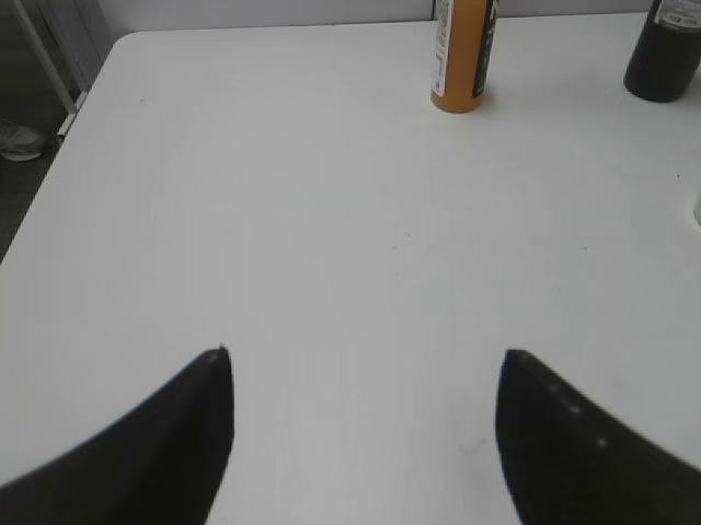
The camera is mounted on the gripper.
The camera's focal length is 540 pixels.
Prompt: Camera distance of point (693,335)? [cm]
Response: 36.0 centimetres

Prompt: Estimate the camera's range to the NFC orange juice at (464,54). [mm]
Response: 487 millimetres

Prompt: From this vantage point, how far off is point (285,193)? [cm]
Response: 46.1 centimetres

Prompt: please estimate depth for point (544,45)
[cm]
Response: 60.6 centimetres

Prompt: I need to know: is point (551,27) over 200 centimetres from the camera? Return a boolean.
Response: false

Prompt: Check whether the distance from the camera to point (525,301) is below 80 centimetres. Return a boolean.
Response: true

